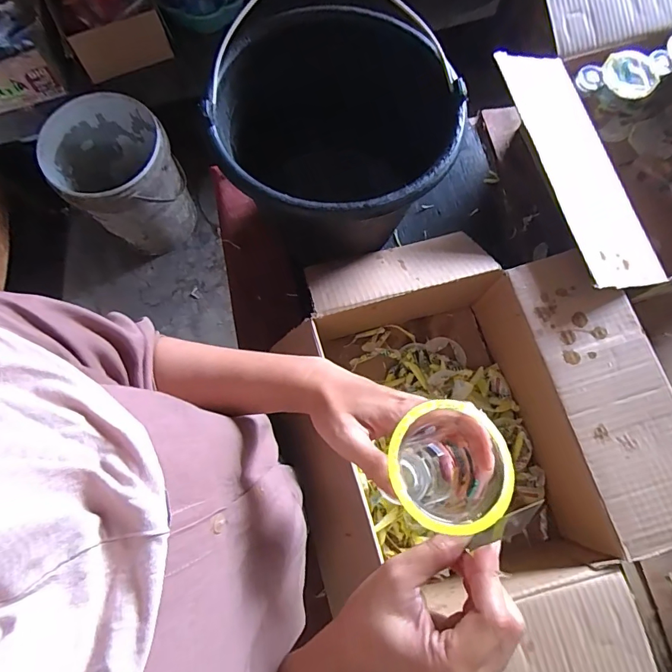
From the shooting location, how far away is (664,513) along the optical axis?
17.60 inches

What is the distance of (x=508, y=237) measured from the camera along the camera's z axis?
2.215ft

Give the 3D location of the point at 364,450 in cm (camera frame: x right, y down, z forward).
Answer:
(1.7, 6.9, 26.1)

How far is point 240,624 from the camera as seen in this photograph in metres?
0.254

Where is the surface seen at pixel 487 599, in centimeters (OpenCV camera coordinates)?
(7.4, 12.8, 21.1)

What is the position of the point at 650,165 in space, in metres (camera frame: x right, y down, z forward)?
(0.483, -0.262, 0.669)

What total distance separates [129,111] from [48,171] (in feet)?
0.844

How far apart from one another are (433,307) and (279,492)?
34.7cm

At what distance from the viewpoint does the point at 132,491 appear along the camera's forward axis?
0.684ft

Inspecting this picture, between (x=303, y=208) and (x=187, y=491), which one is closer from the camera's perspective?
(x=187, y=491)

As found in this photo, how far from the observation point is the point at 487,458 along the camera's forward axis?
10.39 inches

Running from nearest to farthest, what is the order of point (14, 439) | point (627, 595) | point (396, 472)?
point (14, 439)
point (396, 472)
point (627, 595)

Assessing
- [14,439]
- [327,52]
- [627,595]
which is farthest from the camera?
[327,52]

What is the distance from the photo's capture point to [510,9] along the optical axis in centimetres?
132.1

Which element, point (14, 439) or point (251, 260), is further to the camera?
point (251, 260)

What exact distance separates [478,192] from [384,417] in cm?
54.0

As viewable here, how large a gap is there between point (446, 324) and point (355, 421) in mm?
385

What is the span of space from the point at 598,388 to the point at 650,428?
65mm

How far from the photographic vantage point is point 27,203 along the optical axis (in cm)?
128.6

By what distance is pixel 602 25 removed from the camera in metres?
0.601

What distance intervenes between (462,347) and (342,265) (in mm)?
206

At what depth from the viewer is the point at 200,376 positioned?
35.0 centimetres
